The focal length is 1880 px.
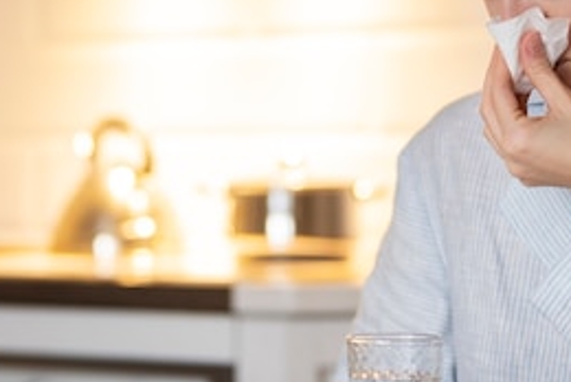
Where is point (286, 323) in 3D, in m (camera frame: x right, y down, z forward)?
(0.00, 0.19, 2.69)

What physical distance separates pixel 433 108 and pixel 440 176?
1436 millimetres

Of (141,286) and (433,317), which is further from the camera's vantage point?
(141,286)

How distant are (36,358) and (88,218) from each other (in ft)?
1.70

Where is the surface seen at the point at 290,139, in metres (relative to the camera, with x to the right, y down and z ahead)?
(0.01, -0.09, 3.39)

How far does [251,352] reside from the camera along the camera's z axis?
271 cm

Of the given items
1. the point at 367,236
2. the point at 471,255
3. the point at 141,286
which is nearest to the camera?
the point at 471,255

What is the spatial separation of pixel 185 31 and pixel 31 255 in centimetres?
51

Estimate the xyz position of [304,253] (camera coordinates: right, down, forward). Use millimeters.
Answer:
(31, 104, 3143)

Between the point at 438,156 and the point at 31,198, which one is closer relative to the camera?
the point at 438,156

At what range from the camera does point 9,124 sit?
12.0ft

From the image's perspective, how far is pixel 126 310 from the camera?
110 inches

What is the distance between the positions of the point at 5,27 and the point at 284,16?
0.60 meters

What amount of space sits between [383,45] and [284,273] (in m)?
0.60

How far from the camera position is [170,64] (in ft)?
11.5

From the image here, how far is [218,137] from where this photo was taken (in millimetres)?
3463

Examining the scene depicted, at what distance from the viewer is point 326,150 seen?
3.36 metres

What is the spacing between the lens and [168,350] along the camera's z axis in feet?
9.08

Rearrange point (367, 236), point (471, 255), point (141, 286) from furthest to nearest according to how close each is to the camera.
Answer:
point (367, 236) → point (141, 286) → point (471, 255)

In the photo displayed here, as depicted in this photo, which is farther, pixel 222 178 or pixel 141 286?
pixel 222 178

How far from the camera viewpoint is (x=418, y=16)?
3.27 meters

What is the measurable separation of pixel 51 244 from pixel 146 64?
15.5 inches

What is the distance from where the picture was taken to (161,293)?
2748 millimetres
